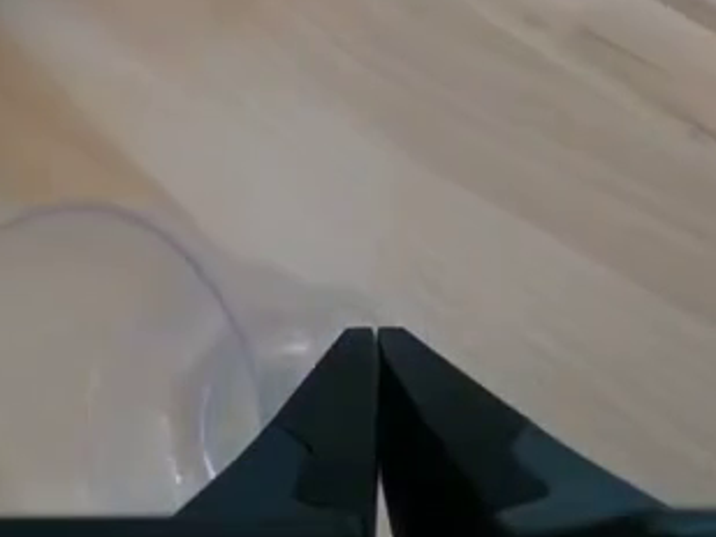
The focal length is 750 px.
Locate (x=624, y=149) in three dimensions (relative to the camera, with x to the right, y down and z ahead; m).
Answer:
(0.106, -0.048, 0.303)

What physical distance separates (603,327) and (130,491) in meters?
0.127

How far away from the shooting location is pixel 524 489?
6.3 centimetres

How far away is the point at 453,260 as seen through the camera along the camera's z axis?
17.6 cm

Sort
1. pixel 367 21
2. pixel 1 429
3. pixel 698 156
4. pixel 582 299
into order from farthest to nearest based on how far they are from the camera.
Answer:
pixel 698 156 → pixel 1 429 → pixel 367 21 → pixel 582 299

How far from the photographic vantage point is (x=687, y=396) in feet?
0.506

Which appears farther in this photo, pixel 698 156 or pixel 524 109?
pixel 698 156

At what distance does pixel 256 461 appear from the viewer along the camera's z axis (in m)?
0.066

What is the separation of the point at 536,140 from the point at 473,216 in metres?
0.022

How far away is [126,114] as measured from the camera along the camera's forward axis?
21.6cm

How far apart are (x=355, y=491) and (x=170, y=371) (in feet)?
0.479

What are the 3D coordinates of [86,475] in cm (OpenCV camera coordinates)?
(-7.5, 5.7, 20.4)

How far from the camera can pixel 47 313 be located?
21.7 cm

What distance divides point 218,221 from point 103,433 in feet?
0.220

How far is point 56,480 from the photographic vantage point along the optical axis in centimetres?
20.7

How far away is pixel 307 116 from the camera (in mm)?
194

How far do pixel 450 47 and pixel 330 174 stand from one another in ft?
0.141

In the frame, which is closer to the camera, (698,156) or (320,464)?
(320,464)

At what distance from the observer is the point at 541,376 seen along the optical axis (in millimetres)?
166

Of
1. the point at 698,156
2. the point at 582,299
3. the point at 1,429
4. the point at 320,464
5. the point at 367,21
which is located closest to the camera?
the point at 320,464

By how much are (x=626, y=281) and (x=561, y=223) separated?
18 mm

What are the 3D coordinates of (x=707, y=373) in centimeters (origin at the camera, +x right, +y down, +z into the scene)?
(6.9, 2.1, 15.4)

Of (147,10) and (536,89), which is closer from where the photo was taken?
(536,89)
